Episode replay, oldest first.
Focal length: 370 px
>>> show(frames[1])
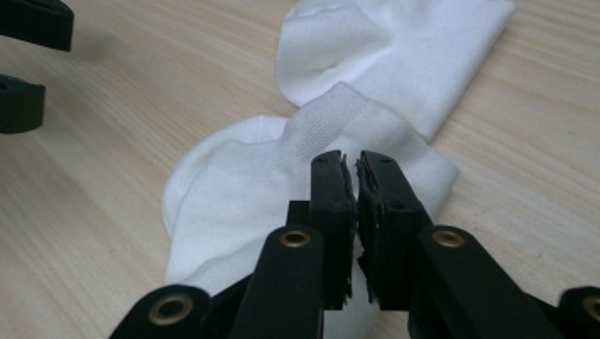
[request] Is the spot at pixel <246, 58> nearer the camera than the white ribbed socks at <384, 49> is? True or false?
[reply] false
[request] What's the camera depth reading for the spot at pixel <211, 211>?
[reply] The depth is 0.132 meters.
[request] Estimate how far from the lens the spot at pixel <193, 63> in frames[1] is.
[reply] 0.191 meters from the camera.
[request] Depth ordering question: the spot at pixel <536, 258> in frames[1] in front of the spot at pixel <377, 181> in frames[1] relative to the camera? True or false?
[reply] false
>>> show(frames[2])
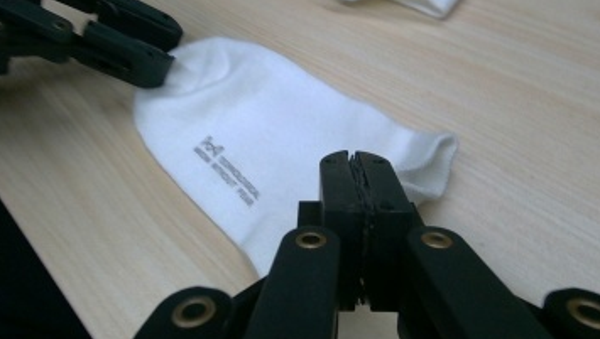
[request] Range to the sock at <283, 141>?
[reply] About 0.166 meters from the camera.
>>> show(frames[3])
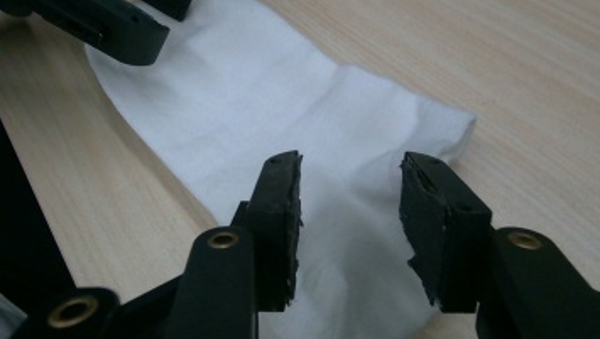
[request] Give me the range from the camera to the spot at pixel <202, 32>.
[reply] 0.172 meters or so.
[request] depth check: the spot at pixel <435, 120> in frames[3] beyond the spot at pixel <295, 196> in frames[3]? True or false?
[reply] true
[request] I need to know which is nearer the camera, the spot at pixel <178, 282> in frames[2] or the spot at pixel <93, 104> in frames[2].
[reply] The nearer one is the spot at pixel <178, 282> in frames[2].
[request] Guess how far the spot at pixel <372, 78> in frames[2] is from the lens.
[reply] It's roughly 0.174 meters from the lens.
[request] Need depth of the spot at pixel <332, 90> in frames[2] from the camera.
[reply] The spot at pixel <332, 90> in frames[2] sits about 0.174 meters away.
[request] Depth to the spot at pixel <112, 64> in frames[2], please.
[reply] It's 0.176 meters away.
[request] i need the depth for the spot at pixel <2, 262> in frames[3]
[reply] It's about 0.231 meters away.
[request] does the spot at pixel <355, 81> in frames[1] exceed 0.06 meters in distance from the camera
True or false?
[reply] true
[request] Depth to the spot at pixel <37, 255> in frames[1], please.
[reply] I'd estimate 0.154 meters.
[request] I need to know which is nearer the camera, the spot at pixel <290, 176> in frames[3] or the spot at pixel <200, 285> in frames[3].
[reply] The spot at pixel <200, 285> in frames[3] is closer to the camera.
